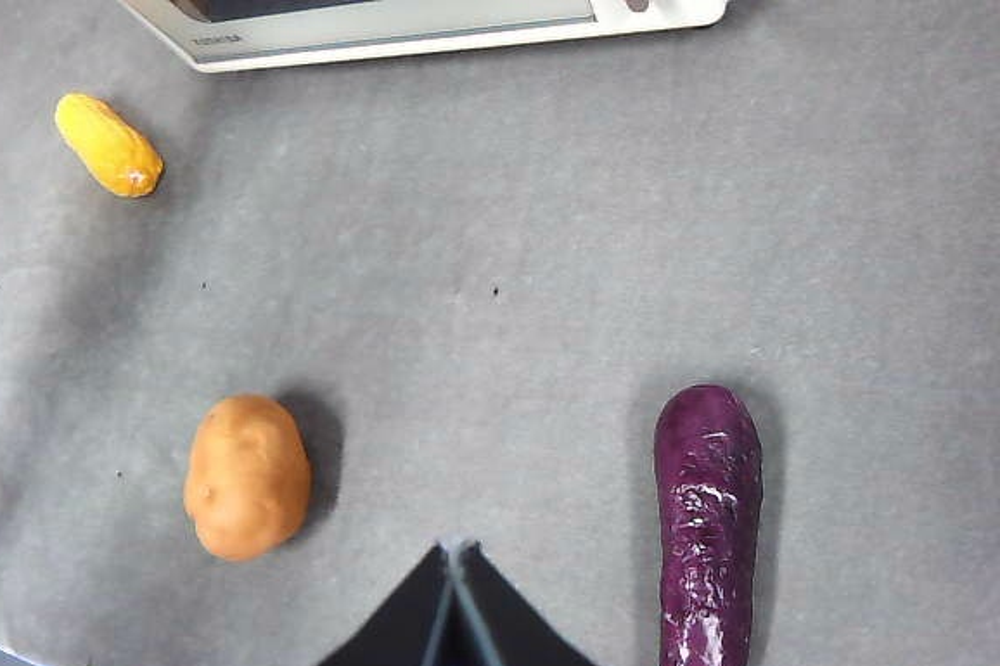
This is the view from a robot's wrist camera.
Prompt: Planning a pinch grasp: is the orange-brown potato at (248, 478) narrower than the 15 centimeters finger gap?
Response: yes

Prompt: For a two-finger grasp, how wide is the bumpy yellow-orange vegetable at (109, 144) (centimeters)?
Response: Width-wise, the bumpy yellow-orange vegetable at (109, 144) comes in at 4.3 centimeters.

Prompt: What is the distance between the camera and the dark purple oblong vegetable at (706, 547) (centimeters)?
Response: The dark purple oblong vegetable at (706, 547) is at a depth of 31.0 centimeters.

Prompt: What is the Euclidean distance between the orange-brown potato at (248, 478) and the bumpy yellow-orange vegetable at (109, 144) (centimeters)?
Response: The segment joining the orange-brown potato at (248, 478) and the bumpy yellow-orange vegetable at (109, 144) has a length of 30.1 centimeters.

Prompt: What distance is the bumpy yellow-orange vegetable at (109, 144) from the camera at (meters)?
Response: Along the camera's viewing axis, the bumpy yellow-orange vegetable at (109, 144) is 0.550 meters out.

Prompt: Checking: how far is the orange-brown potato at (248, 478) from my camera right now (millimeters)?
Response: The orange-brown potato at (248, 478) appears at a camera distance of 399 millimeters.

